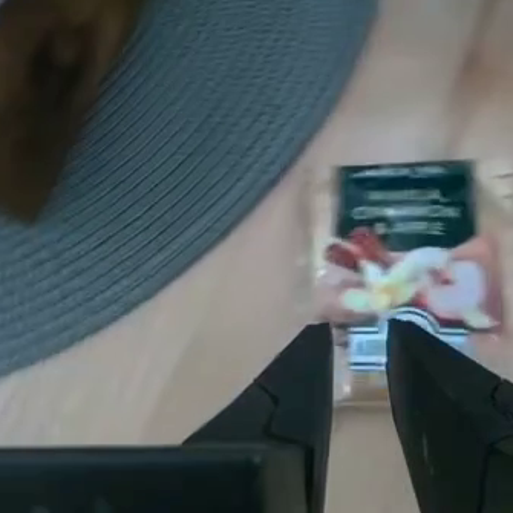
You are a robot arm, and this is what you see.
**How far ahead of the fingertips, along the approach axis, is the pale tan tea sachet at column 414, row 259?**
About 4.4 cm

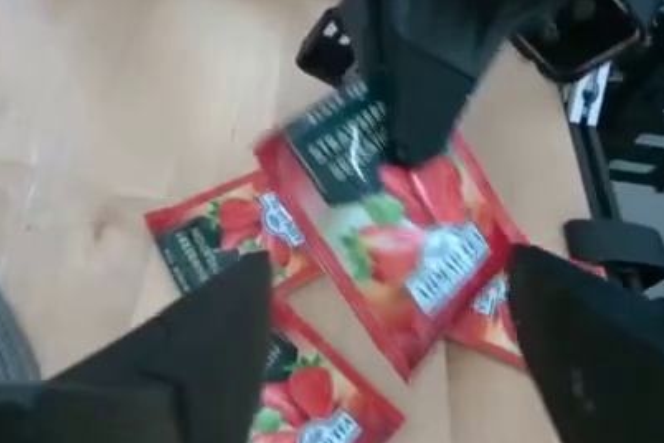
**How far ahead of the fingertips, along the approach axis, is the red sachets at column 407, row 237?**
About 3.5 cm

